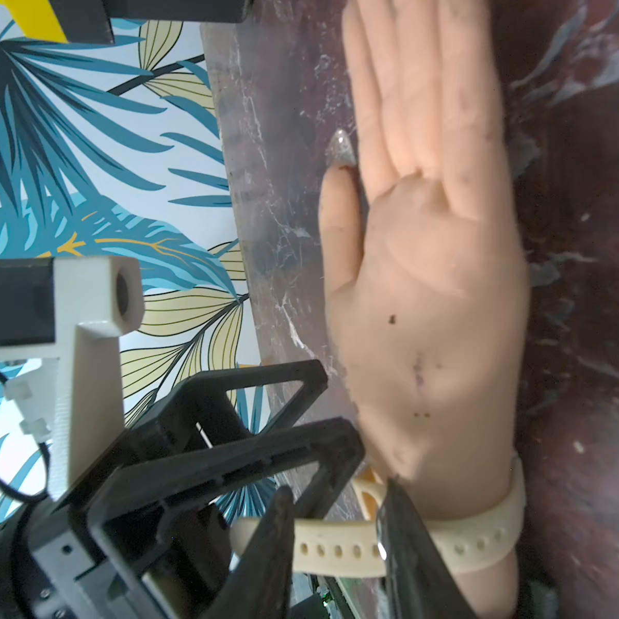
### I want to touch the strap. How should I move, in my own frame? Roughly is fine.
left: 0.00 m, down: 0.03 m, forward: 0.01 m

